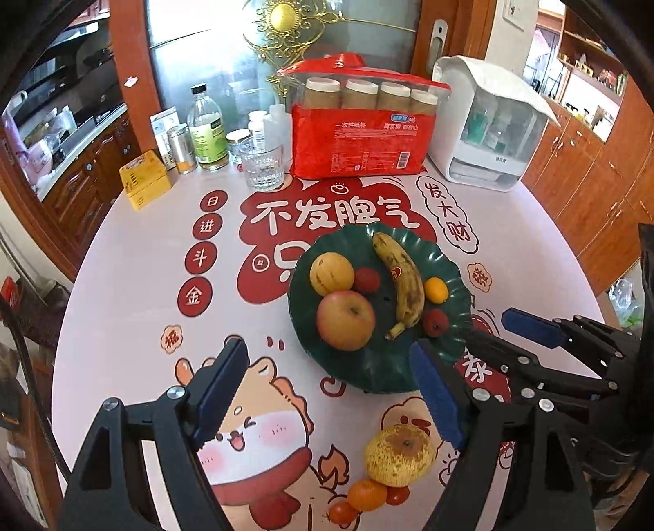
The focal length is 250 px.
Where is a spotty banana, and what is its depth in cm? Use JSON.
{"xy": [409, 292], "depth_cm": 28.9}
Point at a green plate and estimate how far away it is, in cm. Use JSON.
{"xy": [378, 367], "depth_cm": 26.5}
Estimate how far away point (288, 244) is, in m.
0.37
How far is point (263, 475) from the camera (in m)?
0.20
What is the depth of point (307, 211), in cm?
41.0
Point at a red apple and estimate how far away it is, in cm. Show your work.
Pixel: (343, 316)
Edges: (316, 321), (375, 321)
Apparent size = 375 - 316 = 59 px
Real size ≈ 6.2 cm
Distance from the camera = focal length * real size / apparent size = 250 * 6.2 / 59 = 26.3 cm
